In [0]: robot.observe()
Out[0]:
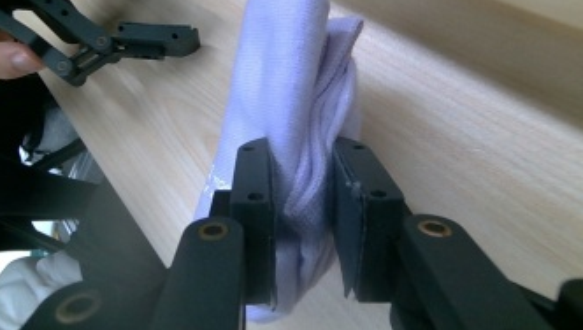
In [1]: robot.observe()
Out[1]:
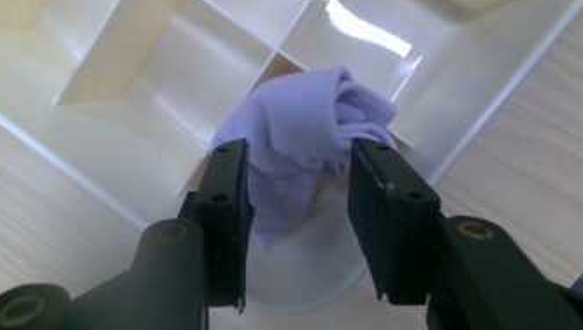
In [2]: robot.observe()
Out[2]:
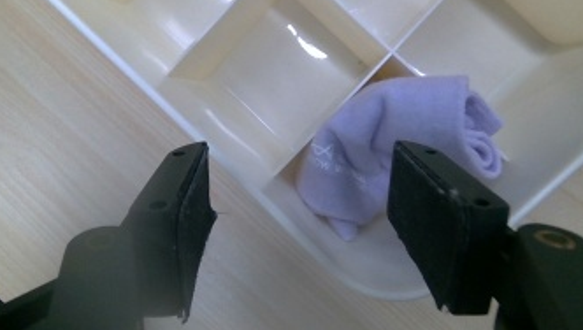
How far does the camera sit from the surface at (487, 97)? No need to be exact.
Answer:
roughly 18 centimetres
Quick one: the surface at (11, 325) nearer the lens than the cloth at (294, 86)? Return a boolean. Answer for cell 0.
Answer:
false
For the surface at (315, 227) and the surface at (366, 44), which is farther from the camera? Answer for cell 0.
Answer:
the surface at (366, 44)
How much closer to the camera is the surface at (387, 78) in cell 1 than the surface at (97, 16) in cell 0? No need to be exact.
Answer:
10 centimetres
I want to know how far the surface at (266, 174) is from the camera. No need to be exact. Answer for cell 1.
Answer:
roughly 14 centimetres
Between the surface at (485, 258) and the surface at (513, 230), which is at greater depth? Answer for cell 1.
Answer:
the surface at (513, 230)
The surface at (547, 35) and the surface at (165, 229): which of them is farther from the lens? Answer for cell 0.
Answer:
the surface at (165, 229)
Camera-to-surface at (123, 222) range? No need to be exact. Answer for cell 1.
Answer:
roughly 19 centimetres
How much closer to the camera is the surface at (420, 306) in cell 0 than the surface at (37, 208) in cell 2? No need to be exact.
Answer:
14 centimetres
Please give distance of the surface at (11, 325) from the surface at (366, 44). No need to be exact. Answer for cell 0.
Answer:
roughly 38 centimetres
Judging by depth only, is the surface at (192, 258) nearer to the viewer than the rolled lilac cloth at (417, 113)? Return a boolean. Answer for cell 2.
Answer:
true
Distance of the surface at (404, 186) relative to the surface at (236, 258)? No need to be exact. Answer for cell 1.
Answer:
roughly 4 centimetres
